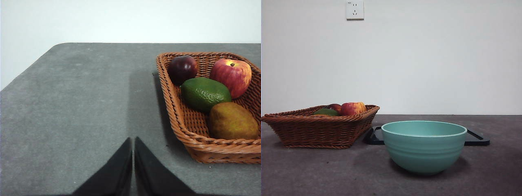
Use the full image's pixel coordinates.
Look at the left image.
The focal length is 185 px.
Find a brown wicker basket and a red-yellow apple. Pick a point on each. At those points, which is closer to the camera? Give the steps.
Brown wicker basket: at (179, 118), depth ~ 22.9 cm
Red-yellow apple: at (231, 76), depth ~ 32.5 cm
Depths: 22.9 < 32.5
Answer: brown wicker basket
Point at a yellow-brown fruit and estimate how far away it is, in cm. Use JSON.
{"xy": [233, 121], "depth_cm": 23.9}
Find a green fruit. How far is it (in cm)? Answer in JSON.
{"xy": [204, 93], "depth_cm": 30.0}
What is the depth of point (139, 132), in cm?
29.8
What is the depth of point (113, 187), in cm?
7.1
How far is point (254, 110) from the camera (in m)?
0.322
